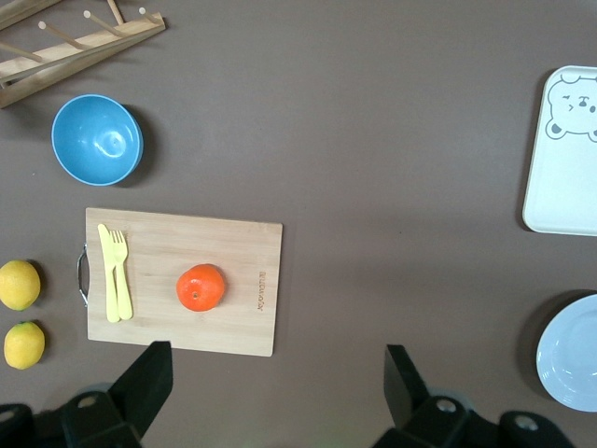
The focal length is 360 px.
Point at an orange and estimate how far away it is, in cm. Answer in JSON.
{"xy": [201, 288], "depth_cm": 56.0}
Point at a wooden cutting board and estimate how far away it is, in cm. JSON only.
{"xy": [187, 237], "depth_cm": 60.4}
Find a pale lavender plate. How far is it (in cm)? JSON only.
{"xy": [574, 355], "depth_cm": 64.2}
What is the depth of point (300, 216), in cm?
61.0
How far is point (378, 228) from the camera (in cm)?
61.4
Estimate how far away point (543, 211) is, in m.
0.60
